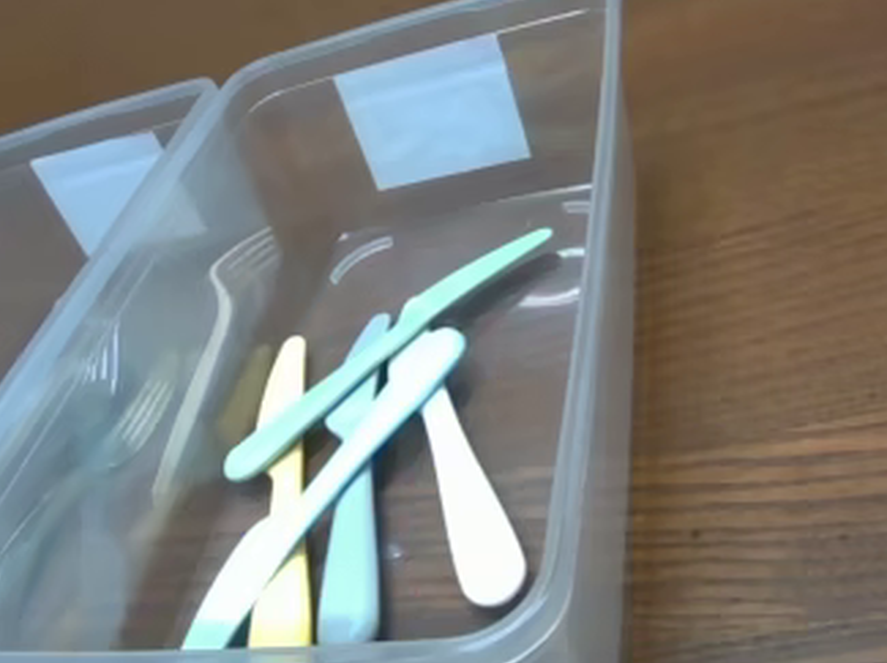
Q1. Find the true width of the white label at (432,105). I need it in millimetres. Just the number.
A1. 78

Q2. depth from camera for the yellow plastic knife at (285,604)
I need it in millimetres. Just the number.
A2. 296

Q3. which is deeper the white label at (432,105) or the translucent white plastic utensil at (432,358)
A3. white label

Q4. Distance of the mint-green plastic knife at (279,432) relative to the yellow plastic knife at (285,604) (millimetres)? Just the number.
A4. 84

